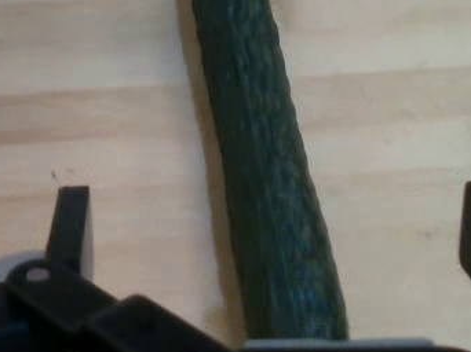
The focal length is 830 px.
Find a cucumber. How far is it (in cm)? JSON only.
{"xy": [289, 285], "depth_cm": 32.2}
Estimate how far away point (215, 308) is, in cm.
35.2
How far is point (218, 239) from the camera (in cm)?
36.3
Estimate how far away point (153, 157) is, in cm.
37.7
